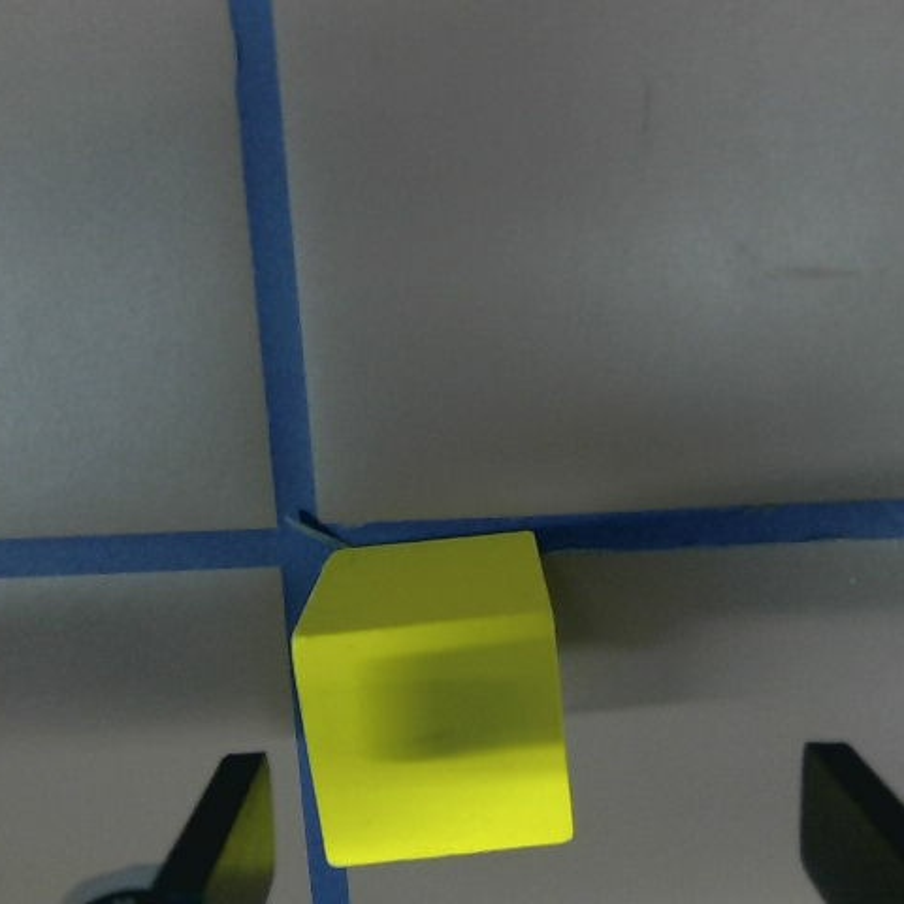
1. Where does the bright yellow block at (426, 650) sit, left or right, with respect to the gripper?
Left
